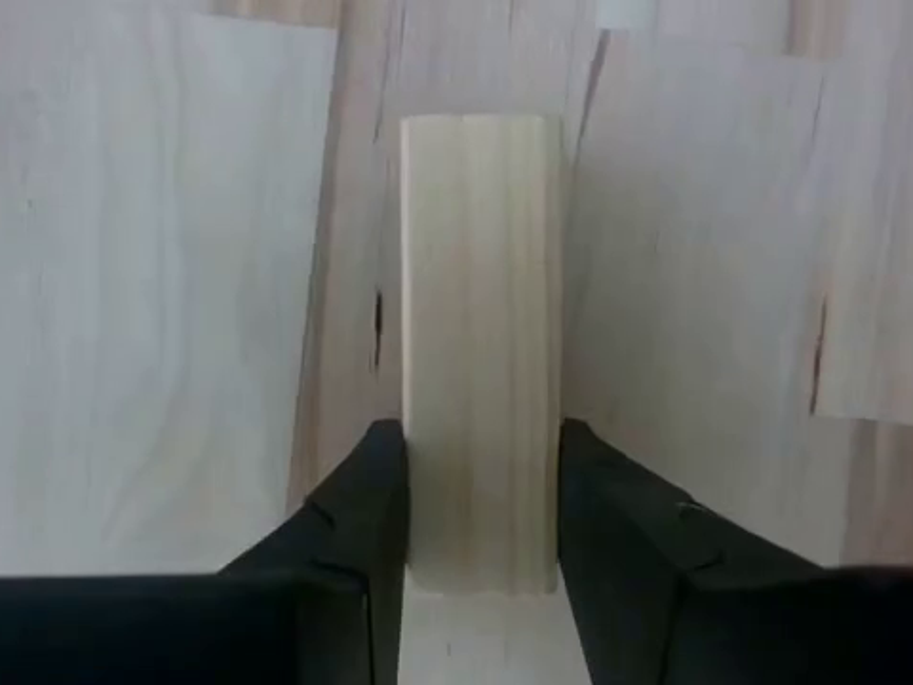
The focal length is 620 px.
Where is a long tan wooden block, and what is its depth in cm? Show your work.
Location: (482, 160)
Endpoints: (481, 117), (481, 590)
Apparent size = 590 - 117 = 473 px
Physical size ~ 7.0 cm
Depth = focal length * physical size / apparent size = 620 * 7.0 / 473 = 9.2 cm
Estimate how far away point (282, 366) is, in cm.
10.6
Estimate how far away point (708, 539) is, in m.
0.06
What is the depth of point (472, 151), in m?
0.09
